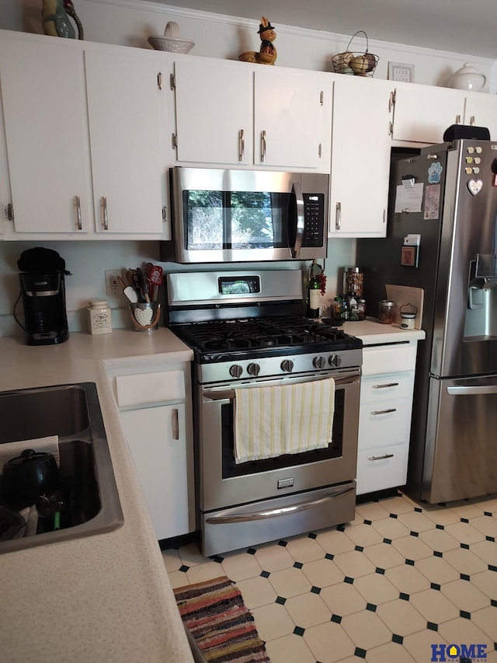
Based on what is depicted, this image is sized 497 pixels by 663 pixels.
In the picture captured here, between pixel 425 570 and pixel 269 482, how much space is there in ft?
2.57

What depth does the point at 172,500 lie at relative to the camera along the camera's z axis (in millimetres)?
2105

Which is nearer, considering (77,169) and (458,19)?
(77,169)

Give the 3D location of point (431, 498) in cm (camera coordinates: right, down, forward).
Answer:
(97, 89, 248)

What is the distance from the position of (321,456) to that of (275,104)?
5.65ft

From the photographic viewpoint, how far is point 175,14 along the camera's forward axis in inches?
90.8

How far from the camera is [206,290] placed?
2486 mm

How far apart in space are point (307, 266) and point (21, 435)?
1.93 metres

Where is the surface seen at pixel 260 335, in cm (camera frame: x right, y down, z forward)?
(6, 2, 219)

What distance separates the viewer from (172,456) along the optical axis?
2.07m

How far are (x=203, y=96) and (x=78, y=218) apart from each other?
0.80m

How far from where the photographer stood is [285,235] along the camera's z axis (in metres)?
2.35

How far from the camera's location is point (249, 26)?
2457mm

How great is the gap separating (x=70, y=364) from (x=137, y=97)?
1202 mm

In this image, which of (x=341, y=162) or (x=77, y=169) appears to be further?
(x=341, y=162)

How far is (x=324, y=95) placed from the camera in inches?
93.0

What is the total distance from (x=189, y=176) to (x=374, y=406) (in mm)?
1467

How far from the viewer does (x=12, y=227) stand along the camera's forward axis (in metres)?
1.96

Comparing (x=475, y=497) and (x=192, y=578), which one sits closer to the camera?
(x=192, y=578)

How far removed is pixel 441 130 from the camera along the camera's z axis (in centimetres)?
262

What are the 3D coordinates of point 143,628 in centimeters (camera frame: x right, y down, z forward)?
(-12, 34, 54)
